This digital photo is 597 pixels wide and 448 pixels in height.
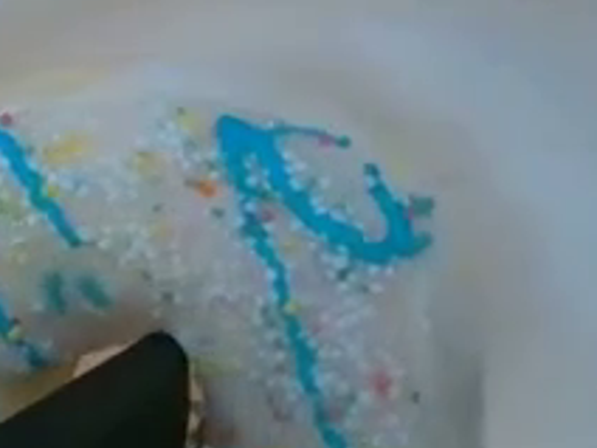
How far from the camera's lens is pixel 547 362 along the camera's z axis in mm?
118

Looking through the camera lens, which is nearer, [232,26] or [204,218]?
[204,218]

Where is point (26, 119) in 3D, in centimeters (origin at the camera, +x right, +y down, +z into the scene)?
(-2.8, -1.1, 9.5)

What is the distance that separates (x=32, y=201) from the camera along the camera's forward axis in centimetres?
9.2

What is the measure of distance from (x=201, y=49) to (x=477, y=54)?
3.6 cm

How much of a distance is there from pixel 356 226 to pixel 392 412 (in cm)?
1.9

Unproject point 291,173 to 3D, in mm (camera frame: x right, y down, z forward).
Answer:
(-1, -5, 90)

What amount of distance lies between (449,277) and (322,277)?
3.4 cm

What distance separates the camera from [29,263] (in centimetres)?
9.2

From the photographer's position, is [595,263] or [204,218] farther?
[595,263]

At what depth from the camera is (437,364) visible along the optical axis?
0.316ft

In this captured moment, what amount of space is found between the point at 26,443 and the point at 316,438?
0.096 feet

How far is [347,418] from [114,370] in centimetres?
2.4

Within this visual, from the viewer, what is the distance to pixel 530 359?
0.390ft

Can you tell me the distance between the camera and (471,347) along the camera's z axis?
0.12 m

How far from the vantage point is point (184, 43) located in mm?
120

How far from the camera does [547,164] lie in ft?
0.37

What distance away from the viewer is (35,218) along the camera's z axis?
92 millimetres

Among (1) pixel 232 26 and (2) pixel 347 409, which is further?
(1) pixel 232 26

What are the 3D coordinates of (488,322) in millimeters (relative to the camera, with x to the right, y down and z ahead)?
(25, 13, 119)

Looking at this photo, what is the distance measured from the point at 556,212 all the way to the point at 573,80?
17 millimetres
